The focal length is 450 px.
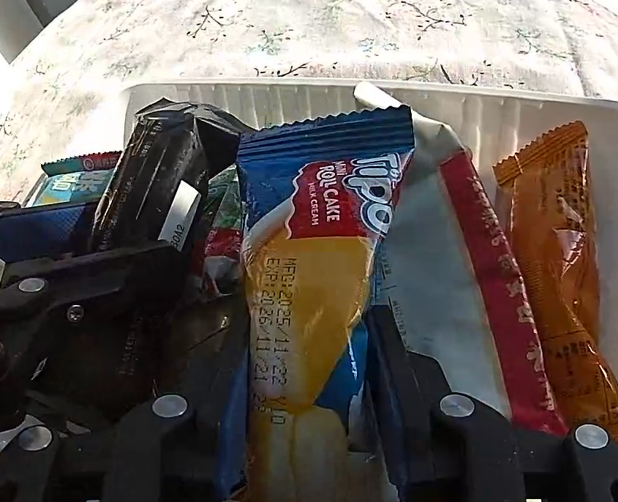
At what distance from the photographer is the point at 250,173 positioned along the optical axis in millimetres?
116

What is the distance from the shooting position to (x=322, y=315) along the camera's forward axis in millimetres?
98

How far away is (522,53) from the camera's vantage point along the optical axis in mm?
199

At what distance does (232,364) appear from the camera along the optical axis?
0.091m

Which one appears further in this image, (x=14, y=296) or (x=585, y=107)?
(x=585, y=107)

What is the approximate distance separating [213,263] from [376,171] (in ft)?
0.194

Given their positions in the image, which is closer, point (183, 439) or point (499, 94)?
point (183, 439)

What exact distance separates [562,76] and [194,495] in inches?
8.69

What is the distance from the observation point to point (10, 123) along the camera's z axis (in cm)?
28.5

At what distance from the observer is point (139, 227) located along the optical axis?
0.136 metres

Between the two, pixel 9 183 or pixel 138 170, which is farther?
pixel 9 183

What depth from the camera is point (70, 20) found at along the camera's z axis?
1.202ft

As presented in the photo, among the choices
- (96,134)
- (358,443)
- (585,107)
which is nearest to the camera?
(358,443)

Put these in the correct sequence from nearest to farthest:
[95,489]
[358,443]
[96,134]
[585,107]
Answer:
[95,489]
[358,443]
[585,107]
[96,134]

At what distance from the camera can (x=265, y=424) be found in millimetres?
96

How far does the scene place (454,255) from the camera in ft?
0.398

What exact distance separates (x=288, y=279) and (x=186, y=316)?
0.156ft

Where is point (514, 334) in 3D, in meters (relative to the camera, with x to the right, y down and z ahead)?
(0.051, 0.022, 0.105)

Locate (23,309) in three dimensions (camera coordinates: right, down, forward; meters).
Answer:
(-0.069, 0.016, 0.094)

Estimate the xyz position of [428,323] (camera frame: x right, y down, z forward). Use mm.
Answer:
(31, 19, 114)

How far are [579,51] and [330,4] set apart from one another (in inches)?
6.12

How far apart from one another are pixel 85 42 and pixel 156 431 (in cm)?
35.8
